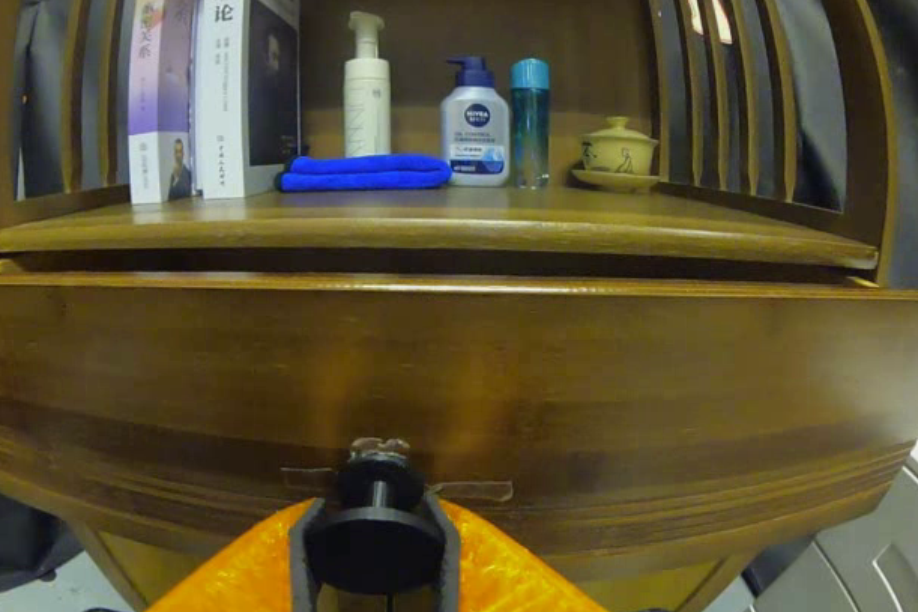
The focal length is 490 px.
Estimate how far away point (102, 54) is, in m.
0.33
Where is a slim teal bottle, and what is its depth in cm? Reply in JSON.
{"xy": [531, 71], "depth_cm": 38.4}
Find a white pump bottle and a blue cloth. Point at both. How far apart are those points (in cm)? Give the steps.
White pump bottle: pixel (364, 93), depth ≈ 40.7 cm
Blue cloth: pixel (404, 169), depth ≈ 37.8 cm
Difference in the image plane ≈ 10.3 cm
Depth difference = 40.7 - 37.8 = 2.9 cm
Distance = sqrt(difference in the image plane^2 + depth difference^2) = sqrt(10.3^2 + 2.9^2) = 10.7 cm
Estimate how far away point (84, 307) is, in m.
0.14
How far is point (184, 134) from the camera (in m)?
0.36
